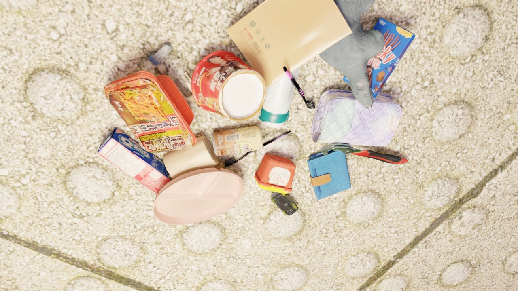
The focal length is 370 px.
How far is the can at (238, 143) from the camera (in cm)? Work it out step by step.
Opposite edges: (213, 144), (262, 137)
True size ≈ 11.8 cm
Apparent size = √((262 − 213)² + (144 − 137)²) = 49 px
Depth = focal length × true size ÷ apparent size = 370 × 11.8 ÷ 49 = 89.1 cm
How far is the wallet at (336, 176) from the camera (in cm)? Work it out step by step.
Opposite edges: (319, 152), (328, 196)
True size ≈ 11.9 cm
Apparent size = √((328 − 319)² + (196 − 152)²) = 45 px
Depth = focal length × true size ÷ apparent size = 370 × 11.9 ÷ 45 = 97.8 cm
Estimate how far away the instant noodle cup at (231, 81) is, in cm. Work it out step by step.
Opposite edges: (190, 85), (265, 85)
True size ≈ 15.5 cm
Apparent size = 265 − 190 = 75 px
Depth = focal length × true size ÷ apparent size = 370 × 15.5 ÷ 75 = 76.5 cm
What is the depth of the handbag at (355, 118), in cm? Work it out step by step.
Opposite edges: (314, 114), (400, 119)
True size ≈ 20.5 cm
Apparent size = √((400 − 314)² + (119 − 114)²) = 86 px
Depth = focal length × true size ÷ apparent size = 370 × 20.5 ÷ 86 = 88.2 cm
